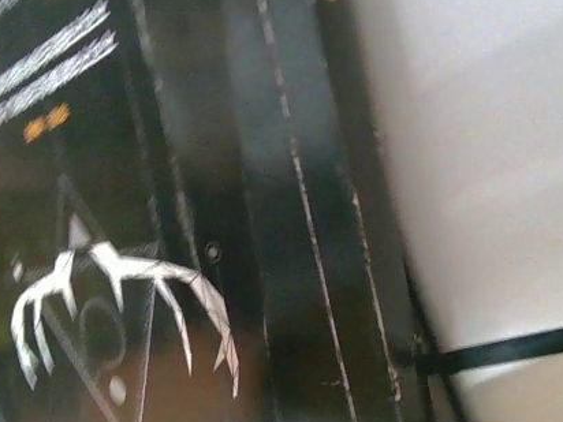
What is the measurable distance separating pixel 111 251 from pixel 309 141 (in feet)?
0.187

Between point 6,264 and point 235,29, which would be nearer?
point 235,29

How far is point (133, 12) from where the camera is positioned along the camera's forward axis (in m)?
0.106

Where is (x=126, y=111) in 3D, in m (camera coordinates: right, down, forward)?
(-0.031, -0.020, 0.110)

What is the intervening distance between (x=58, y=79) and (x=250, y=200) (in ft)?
0.195

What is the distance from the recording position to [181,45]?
3.93 inches

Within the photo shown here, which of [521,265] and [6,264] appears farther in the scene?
[6,264]

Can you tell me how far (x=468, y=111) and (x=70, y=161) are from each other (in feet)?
0.282

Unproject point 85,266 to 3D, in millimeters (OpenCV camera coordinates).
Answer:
(-46, 13, 125)

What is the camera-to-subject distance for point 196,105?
0.099 m

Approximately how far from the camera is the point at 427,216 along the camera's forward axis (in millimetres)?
91

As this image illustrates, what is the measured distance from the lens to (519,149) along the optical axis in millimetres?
82

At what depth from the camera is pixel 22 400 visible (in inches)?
5.99

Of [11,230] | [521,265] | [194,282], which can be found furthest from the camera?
[11,230]

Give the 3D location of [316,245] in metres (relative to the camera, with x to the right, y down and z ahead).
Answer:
(0.006, 0.006, 0.088)

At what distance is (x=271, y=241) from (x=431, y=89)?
36 mm

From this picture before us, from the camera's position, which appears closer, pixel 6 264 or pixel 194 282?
pixel 194 282

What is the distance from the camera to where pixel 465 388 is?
0.091 m

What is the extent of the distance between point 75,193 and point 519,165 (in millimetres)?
93

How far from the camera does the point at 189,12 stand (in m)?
0.098

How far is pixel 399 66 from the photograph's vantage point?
0.298ft

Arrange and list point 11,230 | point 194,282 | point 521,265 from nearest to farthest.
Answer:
point 521,265
point 194,282
point 11,230
